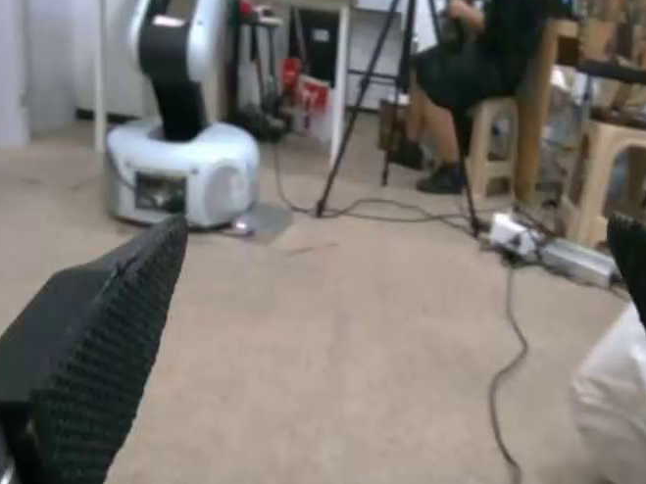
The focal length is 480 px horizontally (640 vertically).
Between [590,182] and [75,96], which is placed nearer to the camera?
[590,182]

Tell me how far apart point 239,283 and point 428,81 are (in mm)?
1307

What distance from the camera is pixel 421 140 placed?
265.0 centimetres

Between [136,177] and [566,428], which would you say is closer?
[566,428]

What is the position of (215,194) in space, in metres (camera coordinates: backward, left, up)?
(-1.623, 0.356, 0.122)

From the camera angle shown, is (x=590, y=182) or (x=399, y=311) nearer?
(x=399, y=311)

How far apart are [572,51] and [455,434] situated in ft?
5.846

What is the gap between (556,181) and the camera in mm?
2584

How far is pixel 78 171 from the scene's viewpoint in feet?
6.494

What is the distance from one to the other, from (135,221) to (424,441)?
3.728ft

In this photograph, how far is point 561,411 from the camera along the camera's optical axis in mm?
1012

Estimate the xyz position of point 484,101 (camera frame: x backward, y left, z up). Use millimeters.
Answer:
(-2223, -774, 506)

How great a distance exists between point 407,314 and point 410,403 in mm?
330

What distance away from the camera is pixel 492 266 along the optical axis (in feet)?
5.403

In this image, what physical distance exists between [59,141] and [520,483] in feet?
7.404

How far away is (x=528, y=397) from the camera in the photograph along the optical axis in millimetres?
1044

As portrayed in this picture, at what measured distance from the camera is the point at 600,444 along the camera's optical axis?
0.765 metres

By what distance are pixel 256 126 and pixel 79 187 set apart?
1.133 m

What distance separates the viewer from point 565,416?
39.17 inches

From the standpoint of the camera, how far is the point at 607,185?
169.2cm

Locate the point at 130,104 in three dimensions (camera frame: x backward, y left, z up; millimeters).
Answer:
(-2591, 1013, 552)

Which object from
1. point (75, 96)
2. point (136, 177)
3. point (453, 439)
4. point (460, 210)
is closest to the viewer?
point (453, 439)

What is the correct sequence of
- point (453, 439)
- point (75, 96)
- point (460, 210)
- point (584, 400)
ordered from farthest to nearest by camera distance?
point (75, 96)
point (460, 210)
point (453, 439)
point (584, 400)
